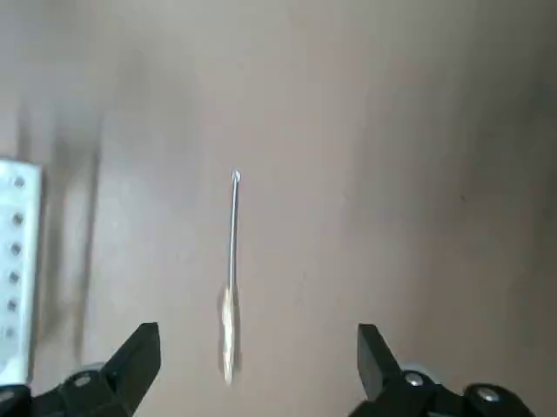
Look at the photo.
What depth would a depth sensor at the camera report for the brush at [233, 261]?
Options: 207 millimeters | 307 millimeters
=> 307 millimeters
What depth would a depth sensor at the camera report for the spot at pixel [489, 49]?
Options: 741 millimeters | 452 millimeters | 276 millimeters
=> 276 millimeters
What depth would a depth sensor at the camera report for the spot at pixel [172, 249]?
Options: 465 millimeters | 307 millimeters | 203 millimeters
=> 307 millimeters
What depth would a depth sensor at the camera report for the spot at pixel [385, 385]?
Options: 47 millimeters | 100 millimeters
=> 100 millimeters
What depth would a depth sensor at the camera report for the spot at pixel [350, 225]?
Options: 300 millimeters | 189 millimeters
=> 300 millimeters
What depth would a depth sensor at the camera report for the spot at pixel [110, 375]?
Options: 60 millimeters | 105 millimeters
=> 105 millimeters
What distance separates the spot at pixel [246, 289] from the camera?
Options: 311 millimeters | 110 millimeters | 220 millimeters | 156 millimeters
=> 311 millimeters
